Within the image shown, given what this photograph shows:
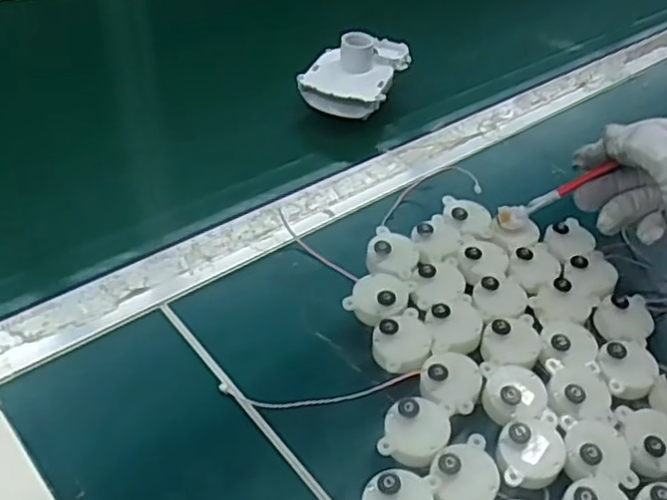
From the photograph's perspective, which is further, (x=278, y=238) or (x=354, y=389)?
(x=278, y=238)

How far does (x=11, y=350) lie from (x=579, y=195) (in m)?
0.342

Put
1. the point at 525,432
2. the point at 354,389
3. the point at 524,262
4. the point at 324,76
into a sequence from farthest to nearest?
the point at 324,76 → the point at 524,262 → the point at 354,389 → the point at 525,432

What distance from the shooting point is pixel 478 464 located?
318mm

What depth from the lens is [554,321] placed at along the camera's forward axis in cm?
38.5

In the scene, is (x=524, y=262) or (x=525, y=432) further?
(x=524, y=262)

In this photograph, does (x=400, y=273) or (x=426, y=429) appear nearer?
(x=426, y=429)

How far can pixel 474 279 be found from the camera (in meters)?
0.408

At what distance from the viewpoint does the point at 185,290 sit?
0.423 meters

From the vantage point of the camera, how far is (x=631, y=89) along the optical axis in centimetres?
63.1

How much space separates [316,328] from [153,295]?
0.330 ft

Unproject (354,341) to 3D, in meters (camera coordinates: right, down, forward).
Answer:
(0.012, 0.053, 0.399)

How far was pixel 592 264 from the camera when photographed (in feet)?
1.374

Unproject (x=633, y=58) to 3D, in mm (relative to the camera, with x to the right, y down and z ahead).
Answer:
(308, -197, 685)

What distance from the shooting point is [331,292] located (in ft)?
1.397

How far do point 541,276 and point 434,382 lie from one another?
0.108m

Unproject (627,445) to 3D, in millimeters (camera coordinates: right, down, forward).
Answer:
(145, 97, 330)

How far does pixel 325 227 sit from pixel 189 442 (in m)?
0.180

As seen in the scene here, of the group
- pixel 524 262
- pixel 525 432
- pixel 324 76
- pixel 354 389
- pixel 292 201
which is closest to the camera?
pixel 525 432

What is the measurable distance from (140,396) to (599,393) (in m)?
0.242

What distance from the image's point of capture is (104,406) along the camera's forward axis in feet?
1.191

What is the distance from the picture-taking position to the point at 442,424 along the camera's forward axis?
33.6cm

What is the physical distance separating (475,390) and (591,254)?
0.447 feet
